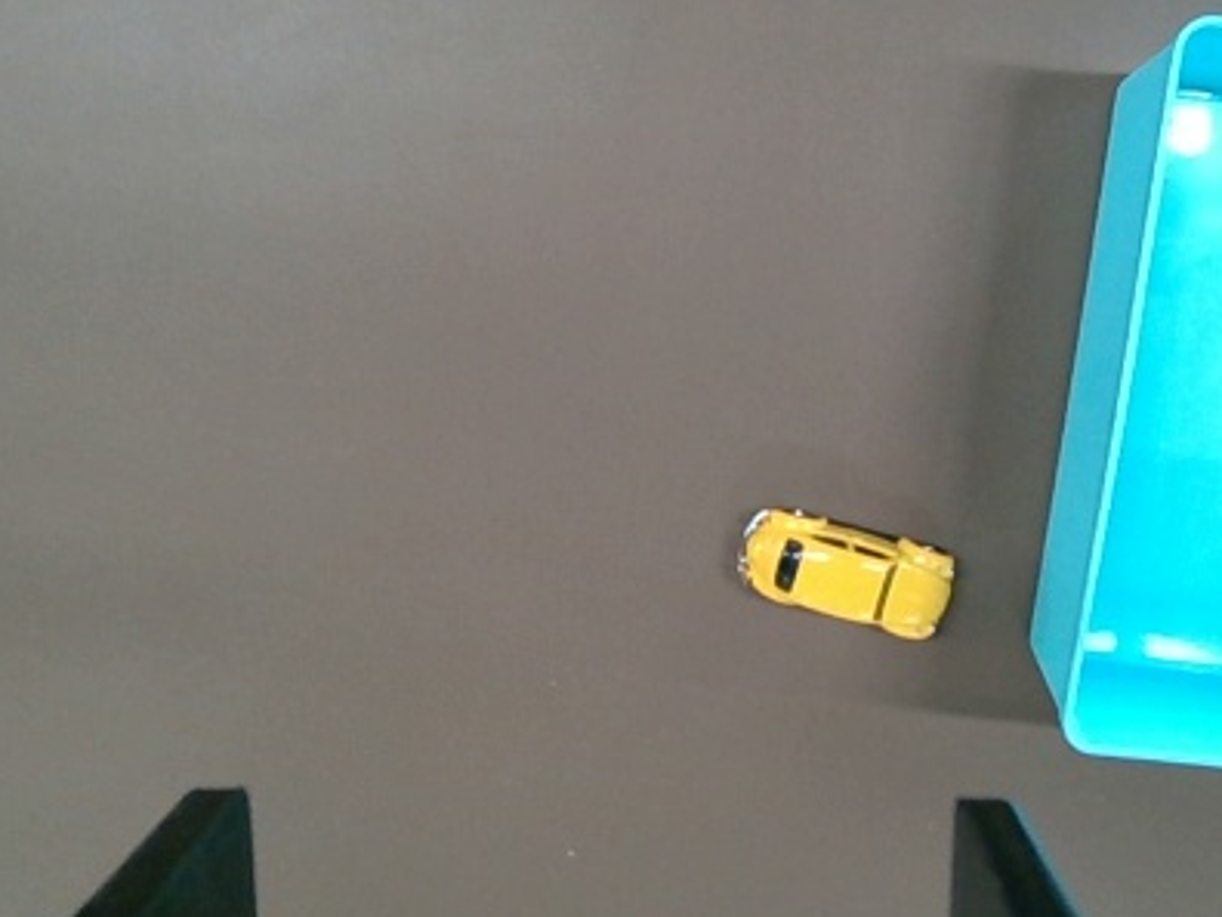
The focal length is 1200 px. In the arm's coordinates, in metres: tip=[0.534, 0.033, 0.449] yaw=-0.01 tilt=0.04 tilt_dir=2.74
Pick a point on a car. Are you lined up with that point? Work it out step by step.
Car: pixel (847, 572)
Going straight down, the gripper lands at: (693, 416)
Gap right in the picture ≈ 0.077 m
Gap up in the picture ≈ -0.074 m
Picture right, in the arm's axes = (cos(yaw), sin(yaw)) = (cos(-0.01), sin(-0.01)) = (1.000, -0.010)
Picture up, in the arm's axes = (-sin(yaw), cos(yaw)) = (0.010, 1.000)
Move = gap right * picture right + gap up * picture up = 0.077 * (1.000, -0.010) + (-0.074) * (0.010, 1.000) = (0.076, -0.075) m
Target = tip + move = (0.534, 0.033) + (0.076, -0.075) = (0.610, -0.042) m
Distance to move = sqrt(0.076^2 + (-0.075)^2) = 0.107 m
Lined up (within 0.02 m)? 0.107 >= 0.02, so no
